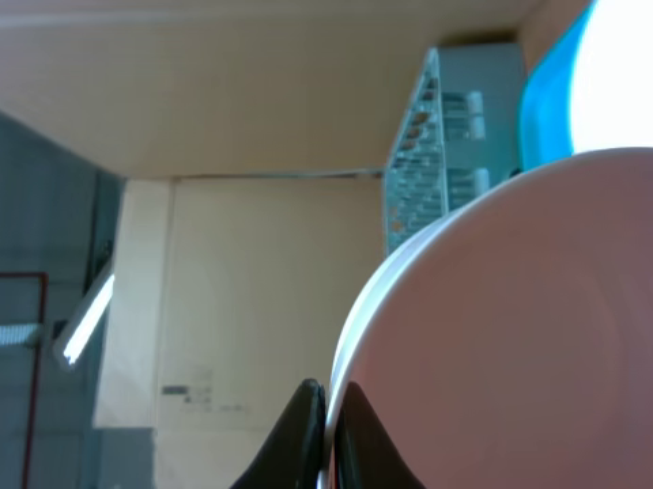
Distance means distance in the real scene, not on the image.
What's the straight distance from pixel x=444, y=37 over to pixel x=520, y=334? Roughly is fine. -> Around 0.52 m.
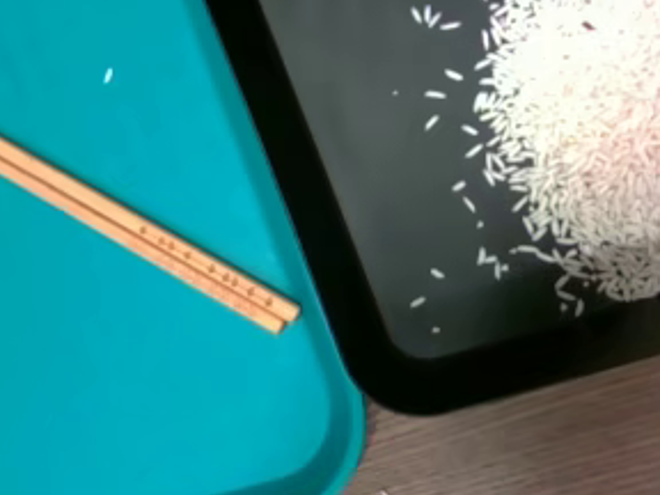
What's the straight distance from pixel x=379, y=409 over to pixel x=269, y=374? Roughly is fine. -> Around 0.05 m.
